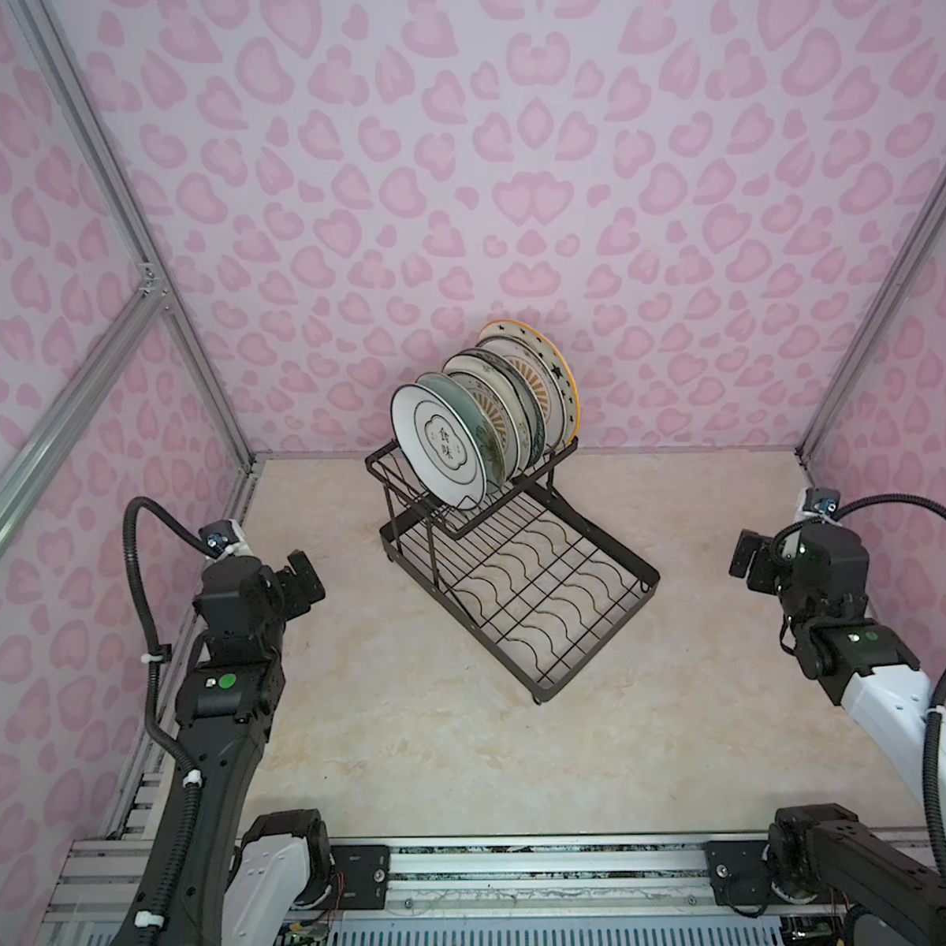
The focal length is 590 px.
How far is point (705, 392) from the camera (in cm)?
115.4
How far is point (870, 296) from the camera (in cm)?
100.2
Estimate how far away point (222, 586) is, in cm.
56.2
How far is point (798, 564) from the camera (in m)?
0.626
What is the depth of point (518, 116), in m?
0.808
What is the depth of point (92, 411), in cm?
76.8
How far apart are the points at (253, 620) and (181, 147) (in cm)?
68.9
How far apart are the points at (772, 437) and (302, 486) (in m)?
0.988
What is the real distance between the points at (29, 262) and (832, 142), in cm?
106.8
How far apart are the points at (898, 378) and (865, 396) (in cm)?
9.1
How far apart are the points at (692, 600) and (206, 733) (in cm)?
77.6
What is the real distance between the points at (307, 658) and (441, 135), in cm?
80.8
